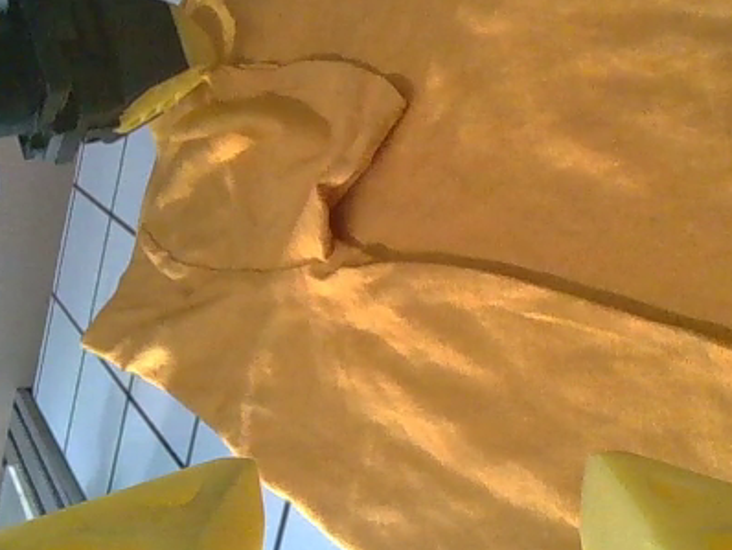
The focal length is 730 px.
Prompt: How far off is the surface at 412,138 from the surface at 328,525, in cm? Digits only.
Response: 15.9

Prompt: How far off is the surface at 543,350 from the surface at 68,407, in cm? Digits only.
Response: 48.1

Prompt: How far off is the surface at 78,160 from the surface at 173,317, in cm? Digits only.
Response: 27.6

Prompt: How far is the surface at 173,317 from where the picture was taken, in cm? Digits only.
Response: 42.2

Prompt: Camera distance of the surface at 440,105, in cm? Digits only.
Response: 26.9

Prompt: Depth of the surface at 412,138 from the viewer, in cm? Digits only.
Response: 28.0

Prompt: Is it the surface at 78,160 or the surface at 543,350 that's farther from the camera?
Response: surface at 78,160

